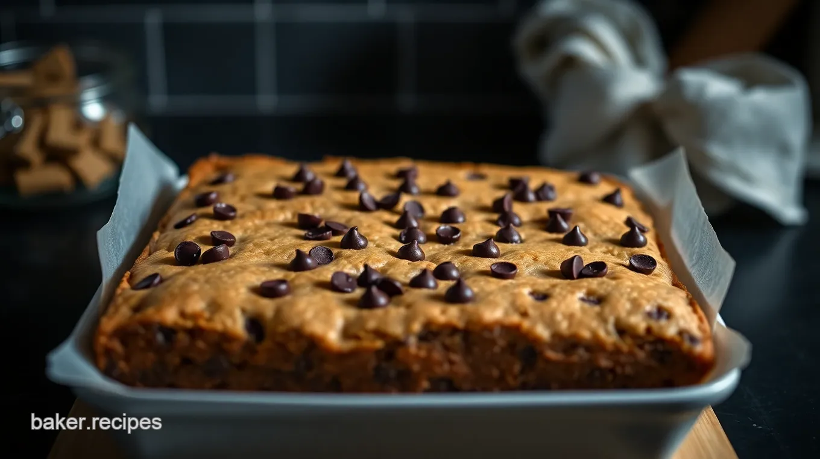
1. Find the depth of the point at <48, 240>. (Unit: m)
roughly 0.636 m
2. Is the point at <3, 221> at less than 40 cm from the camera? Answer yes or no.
no
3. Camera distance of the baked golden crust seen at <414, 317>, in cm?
roughly 45.5 cm
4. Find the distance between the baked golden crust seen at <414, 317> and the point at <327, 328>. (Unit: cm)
roughly 3.0 cm
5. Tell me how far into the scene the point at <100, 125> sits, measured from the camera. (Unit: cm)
roughly 65.6 cm
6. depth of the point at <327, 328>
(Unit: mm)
roughly 452 mm
